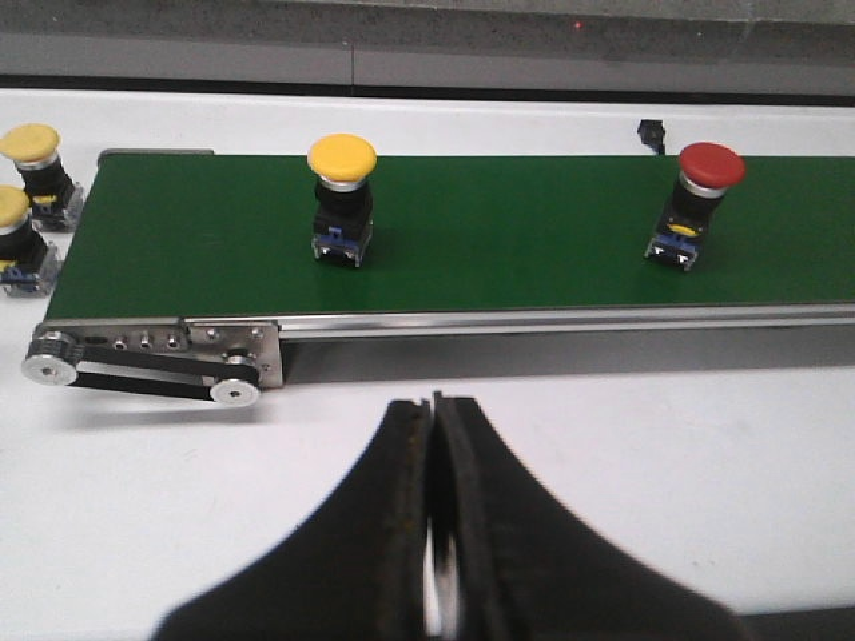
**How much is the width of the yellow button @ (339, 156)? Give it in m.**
~0.037 m

